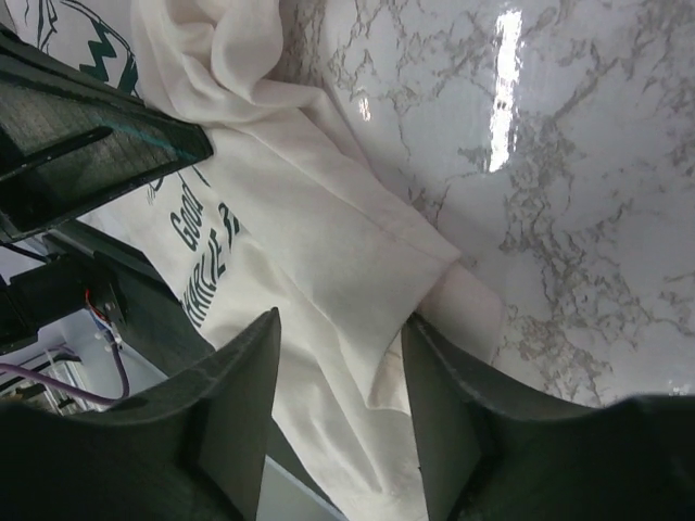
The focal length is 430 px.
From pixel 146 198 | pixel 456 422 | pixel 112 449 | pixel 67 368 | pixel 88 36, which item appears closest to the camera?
pixel 112 449

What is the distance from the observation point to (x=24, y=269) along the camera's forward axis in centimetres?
54.7

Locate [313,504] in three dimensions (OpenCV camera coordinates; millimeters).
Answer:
(-25, 190, 330)

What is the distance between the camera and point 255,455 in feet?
0.348

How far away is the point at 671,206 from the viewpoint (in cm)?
10.7

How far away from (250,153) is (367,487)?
0.167 metres

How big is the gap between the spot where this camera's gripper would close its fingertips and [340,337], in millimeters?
11

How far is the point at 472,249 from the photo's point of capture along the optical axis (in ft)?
0.491

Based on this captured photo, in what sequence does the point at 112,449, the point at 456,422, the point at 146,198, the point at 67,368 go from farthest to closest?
1. the point at 67,368
2. the point at 146,198
3. the point at 456,422
4. the point at 112,449

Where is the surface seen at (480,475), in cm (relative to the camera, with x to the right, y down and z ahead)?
(2.1, 3.3, 6.4)

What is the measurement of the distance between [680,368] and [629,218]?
0.047 m

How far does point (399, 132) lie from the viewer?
0.149 meters

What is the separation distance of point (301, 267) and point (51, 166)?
10.7 centimetres

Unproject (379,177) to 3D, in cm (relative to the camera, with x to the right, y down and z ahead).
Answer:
(1.3, -3.1, 15.8)

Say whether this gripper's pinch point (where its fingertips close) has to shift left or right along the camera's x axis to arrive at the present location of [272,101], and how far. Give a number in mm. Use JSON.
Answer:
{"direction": "left", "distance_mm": 25}

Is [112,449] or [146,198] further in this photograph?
[146,198]

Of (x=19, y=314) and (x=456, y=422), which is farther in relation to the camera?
(x=19, y=314)

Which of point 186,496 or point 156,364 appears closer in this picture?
point 186,496

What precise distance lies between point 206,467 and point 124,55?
10.12 inches

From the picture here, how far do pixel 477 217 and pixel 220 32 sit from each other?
10.5 cm

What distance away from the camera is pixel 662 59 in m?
0.096

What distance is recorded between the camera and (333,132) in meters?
0.164

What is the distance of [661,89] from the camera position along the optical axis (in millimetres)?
99

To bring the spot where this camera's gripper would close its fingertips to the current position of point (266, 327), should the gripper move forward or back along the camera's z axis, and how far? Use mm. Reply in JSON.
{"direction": "back", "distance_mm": 24}

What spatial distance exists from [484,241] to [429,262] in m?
0.023

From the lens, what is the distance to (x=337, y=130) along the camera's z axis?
16.3cm

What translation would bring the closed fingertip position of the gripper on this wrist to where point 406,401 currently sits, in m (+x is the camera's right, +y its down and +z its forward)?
(0.028, 0.039, 0.033)
